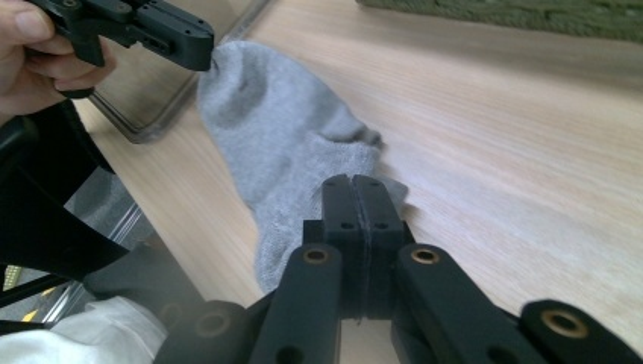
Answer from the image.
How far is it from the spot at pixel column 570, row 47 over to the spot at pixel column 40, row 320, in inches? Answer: Straight line: 72.0 in.
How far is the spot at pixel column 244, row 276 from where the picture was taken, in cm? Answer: The spot at pixel column 244, row 276 sits about 16.8 cm away.
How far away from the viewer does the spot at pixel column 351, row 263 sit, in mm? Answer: 79 mm from the camera.
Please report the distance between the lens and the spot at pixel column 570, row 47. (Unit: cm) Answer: Maybe 14.3 cm.
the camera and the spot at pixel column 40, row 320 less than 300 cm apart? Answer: yes
